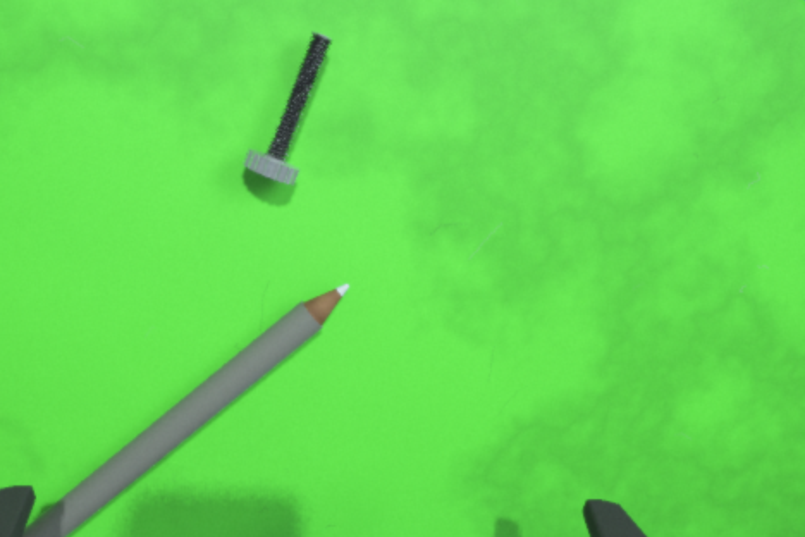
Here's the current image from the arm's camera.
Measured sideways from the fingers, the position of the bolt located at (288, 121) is 0.005 metres to the left.
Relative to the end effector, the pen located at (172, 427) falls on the left.
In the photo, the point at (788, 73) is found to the right of the gripper.
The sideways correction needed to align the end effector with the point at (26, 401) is 0.067 metres to the left.
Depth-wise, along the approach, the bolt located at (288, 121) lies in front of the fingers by 0.056 metres.
